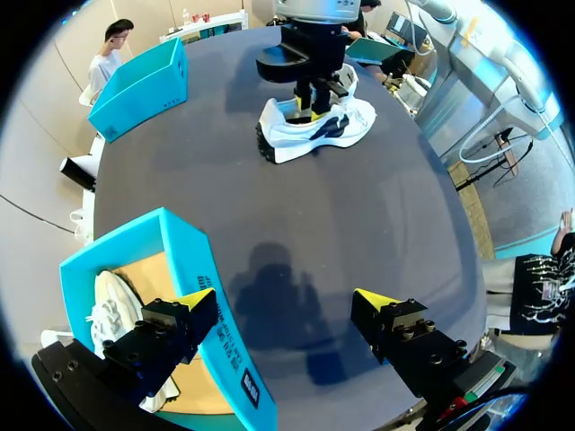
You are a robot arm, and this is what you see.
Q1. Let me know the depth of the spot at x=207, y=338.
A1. I'd say 16.3 centimetres.

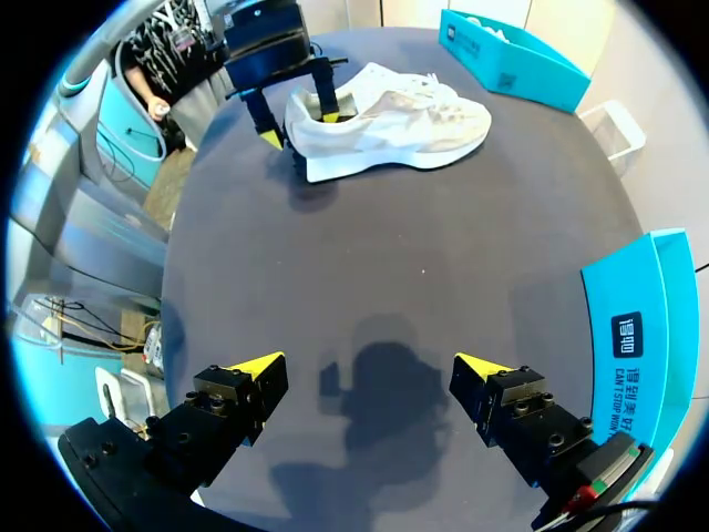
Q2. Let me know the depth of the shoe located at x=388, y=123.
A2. I'd say 21.6 centimetres.

